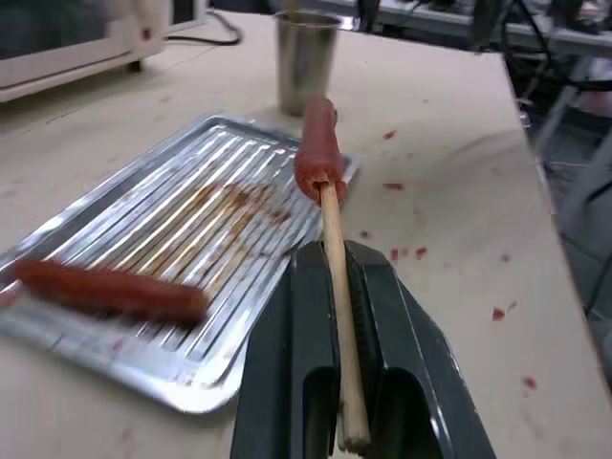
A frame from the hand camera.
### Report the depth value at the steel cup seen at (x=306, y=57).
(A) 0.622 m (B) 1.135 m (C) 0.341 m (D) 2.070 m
C

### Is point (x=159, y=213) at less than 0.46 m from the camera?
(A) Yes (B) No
A

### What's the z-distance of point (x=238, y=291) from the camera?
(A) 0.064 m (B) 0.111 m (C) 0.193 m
C

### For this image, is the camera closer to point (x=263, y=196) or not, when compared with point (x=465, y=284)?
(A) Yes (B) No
B

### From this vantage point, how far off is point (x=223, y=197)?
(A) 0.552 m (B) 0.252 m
B

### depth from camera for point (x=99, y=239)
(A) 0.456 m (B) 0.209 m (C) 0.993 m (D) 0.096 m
B

